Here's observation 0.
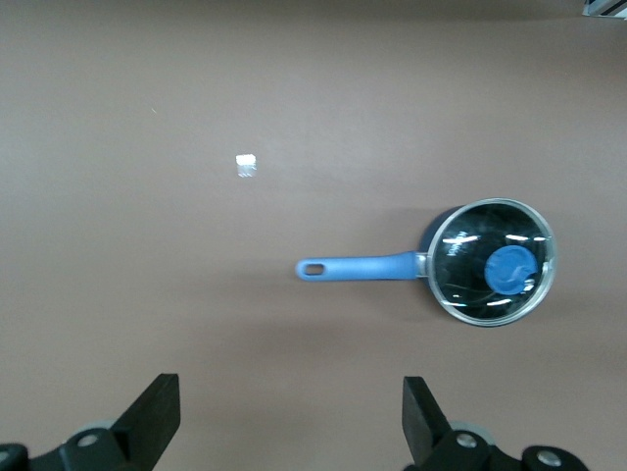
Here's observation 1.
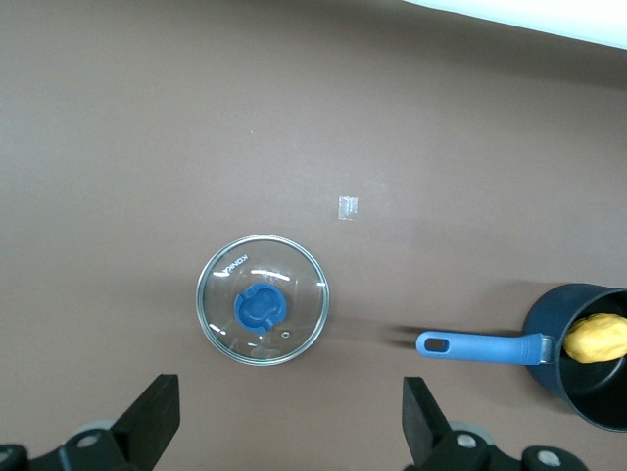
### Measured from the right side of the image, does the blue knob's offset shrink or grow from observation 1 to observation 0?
Shrink.

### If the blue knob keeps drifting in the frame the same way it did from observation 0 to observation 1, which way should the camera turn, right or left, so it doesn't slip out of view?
Left.

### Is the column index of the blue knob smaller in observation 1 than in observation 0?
Yes.

